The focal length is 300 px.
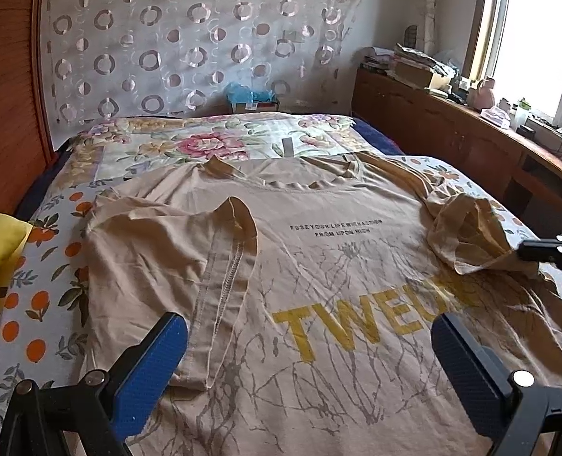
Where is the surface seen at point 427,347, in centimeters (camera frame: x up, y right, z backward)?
(-9.0, 10.8, -19.0)

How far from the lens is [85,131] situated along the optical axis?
3.427ft

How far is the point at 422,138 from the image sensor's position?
1607 millimetres

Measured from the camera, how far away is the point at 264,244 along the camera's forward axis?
268mm

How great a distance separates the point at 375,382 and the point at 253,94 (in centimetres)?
197.0

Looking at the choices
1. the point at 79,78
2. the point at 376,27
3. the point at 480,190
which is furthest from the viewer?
the point at 376,27

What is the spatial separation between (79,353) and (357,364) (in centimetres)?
19.7

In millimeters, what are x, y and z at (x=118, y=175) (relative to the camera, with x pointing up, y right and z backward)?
(169, -521, -831)

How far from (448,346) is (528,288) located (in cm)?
24.2

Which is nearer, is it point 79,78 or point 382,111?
point 79,78

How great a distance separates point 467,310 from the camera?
21.5 centimetres

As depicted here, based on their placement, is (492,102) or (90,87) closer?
(492,102)

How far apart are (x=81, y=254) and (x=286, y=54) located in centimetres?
202.9

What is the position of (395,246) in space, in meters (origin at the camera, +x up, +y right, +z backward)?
(-0.018, 0.113, -0.279)

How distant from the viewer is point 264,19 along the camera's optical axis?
1629mm

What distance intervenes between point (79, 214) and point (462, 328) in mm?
359

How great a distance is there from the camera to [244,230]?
10.52 inches

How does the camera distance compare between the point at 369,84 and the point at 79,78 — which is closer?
the point at 79,78

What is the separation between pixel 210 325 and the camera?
0.194 m

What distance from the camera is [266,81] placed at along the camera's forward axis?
1920 mm

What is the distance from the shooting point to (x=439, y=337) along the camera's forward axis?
3.68 inches

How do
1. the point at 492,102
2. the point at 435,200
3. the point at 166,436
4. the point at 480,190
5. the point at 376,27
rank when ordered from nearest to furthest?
the point at 166,436 → the point at 435,200 → the point at 480,190 → the point at 492,102 → the point at 376,27

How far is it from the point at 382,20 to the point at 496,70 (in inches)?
38.31
